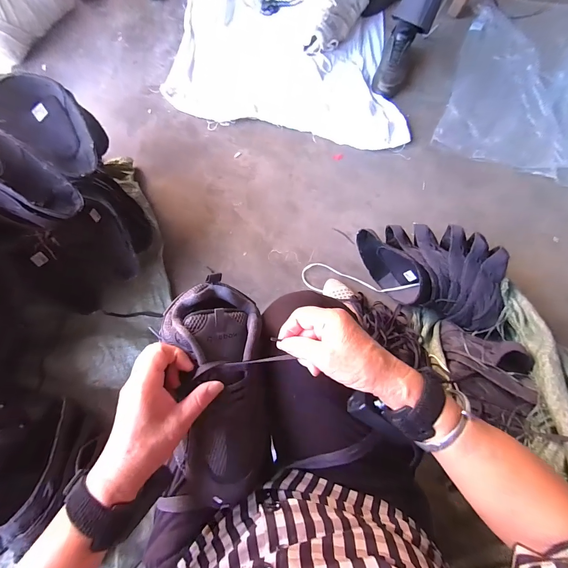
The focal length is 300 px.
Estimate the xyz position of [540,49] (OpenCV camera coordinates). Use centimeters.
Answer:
(97.7, -89.5, 113.2)

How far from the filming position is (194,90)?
3.331 ft

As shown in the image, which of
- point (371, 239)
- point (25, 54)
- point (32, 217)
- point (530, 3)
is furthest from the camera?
point (530, 3)

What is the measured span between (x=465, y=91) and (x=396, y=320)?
3.114 feet

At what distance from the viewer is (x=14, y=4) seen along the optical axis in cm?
96.6

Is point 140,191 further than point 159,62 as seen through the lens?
No

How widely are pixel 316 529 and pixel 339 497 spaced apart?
0.072 meters

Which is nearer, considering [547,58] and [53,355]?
[53,355]

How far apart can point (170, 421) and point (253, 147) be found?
89.9cm

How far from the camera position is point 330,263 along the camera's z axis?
85.4 centimetres

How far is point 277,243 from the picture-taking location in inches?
34.16

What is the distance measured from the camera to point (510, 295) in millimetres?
720

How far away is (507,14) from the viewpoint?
1.201m

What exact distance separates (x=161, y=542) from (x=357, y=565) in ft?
0.865

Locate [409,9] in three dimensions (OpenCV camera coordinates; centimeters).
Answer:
(41.1, -89.9, 97.2)

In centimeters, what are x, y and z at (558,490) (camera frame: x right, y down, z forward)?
(22.2, 16.7, 24.0)

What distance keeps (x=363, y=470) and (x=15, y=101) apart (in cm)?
89.7

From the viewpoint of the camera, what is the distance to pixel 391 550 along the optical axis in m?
0.229

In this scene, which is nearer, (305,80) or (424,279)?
(424,279)

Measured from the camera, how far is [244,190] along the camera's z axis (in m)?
0.921

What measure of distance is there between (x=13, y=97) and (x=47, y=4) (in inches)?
31.76

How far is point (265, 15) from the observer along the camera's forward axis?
1.153m

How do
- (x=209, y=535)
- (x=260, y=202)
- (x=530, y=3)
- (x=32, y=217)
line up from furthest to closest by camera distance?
(x=530, y=3)
(x=260, y=202)
(x=32, y=217)
(x=209, y=535)
